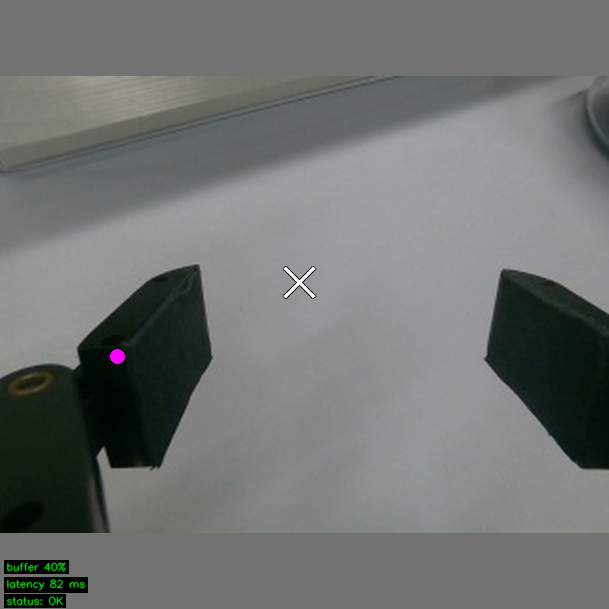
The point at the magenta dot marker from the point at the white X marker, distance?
0.123 meters.
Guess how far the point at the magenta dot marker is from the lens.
0.072 meters.
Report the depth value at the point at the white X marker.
0.189 meters.
